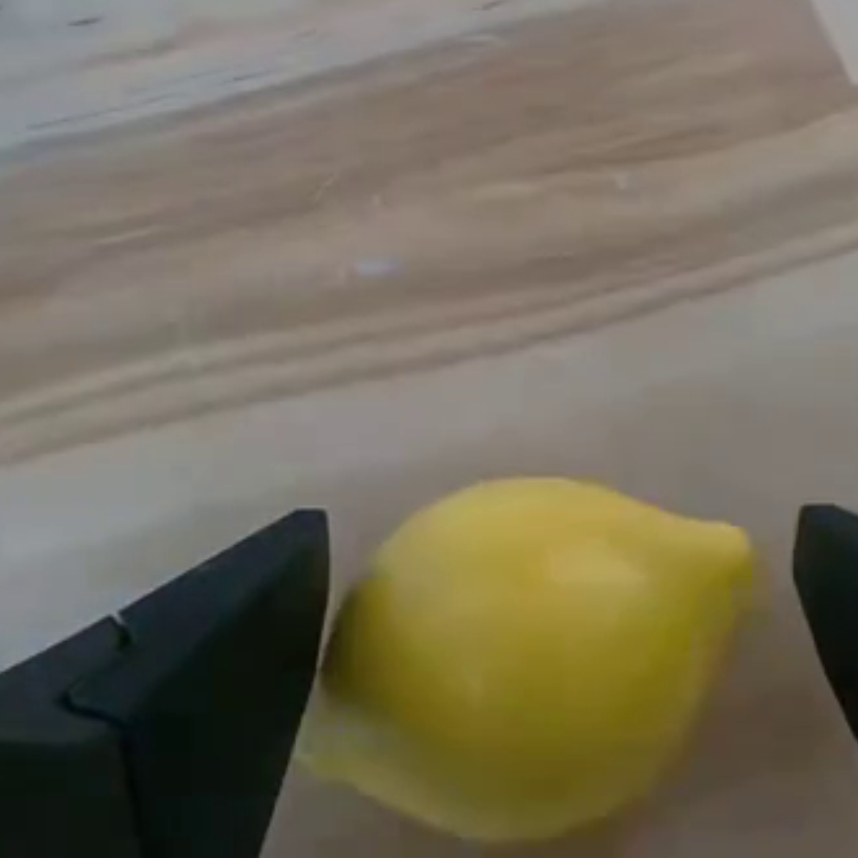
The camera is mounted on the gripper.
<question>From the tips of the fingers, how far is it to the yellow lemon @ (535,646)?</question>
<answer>Estimated at 0.016 m.</answer>
